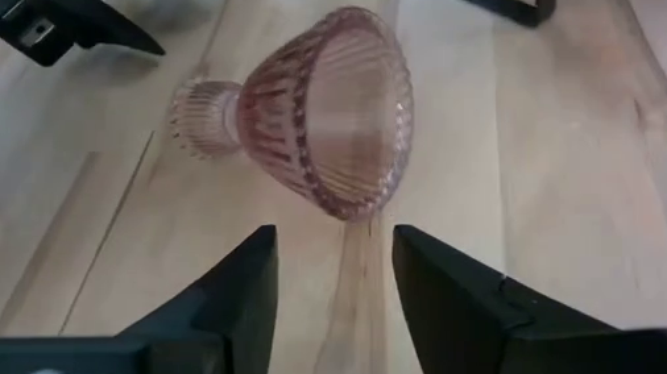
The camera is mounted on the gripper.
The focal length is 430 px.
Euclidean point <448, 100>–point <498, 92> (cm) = 2
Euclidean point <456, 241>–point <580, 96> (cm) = 8
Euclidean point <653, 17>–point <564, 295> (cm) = 14
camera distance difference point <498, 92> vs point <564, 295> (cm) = 5
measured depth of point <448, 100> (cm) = 20
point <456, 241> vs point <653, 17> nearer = point <456, 241>
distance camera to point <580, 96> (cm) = 18
